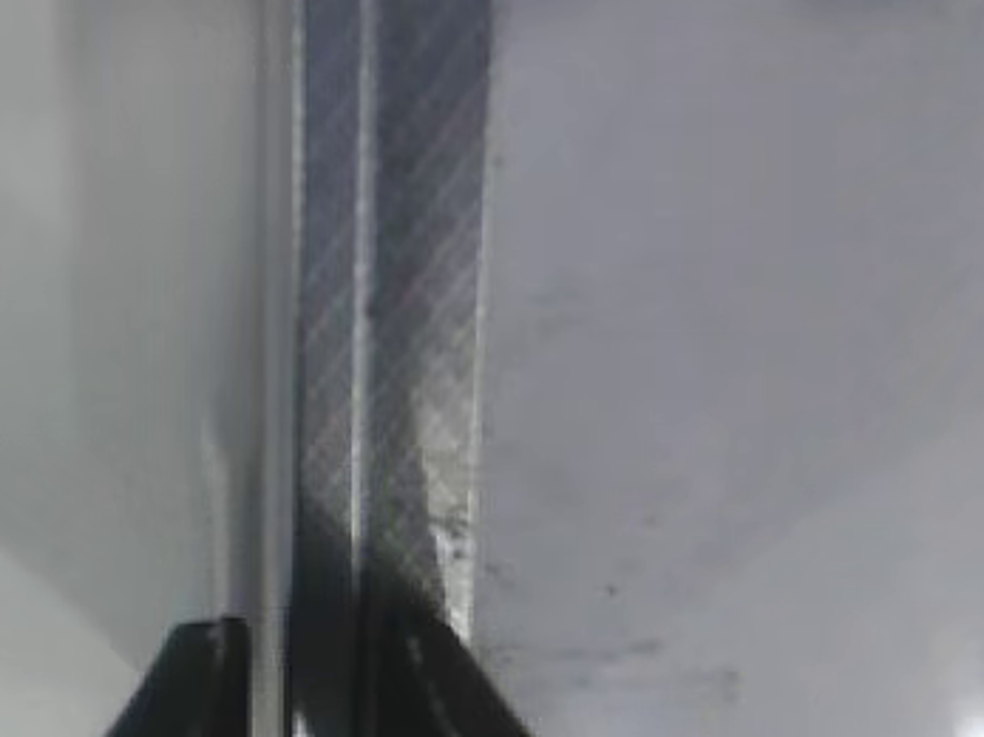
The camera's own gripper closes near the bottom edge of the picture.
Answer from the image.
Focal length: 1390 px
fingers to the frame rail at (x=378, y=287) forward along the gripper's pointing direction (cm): 0.6
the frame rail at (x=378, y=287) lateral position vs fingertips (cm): 0.5 to the right
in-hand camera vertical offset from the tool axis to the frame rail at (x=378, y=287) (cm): 3.7 up
